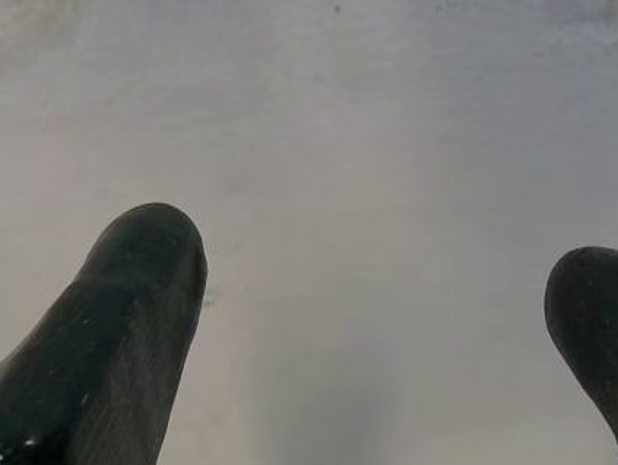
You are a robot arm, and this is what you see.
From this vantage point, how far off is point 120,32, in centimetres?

25 centimetres

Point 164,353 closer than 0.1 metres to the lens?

Yes

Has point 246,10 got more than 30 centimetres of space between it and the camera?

No

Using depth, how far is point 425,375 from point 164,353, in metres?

0.32 metres

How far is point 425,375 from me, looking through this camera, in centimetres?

38 centimetres

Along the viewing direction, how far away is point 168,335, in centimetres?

8 centimetres

